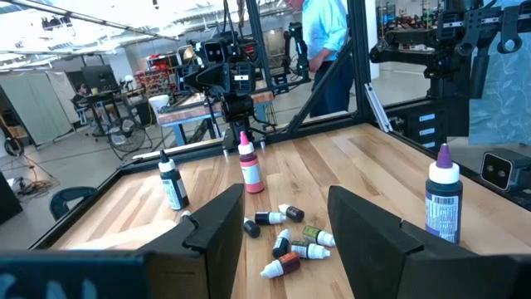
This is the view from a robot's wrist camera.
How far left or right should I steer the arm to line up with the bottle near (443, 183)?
right 17.4 centimeters
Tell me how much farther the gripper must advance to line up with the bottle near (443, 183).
15.6 centimeters
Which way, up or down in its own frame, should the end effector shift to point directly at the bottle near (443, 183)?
down
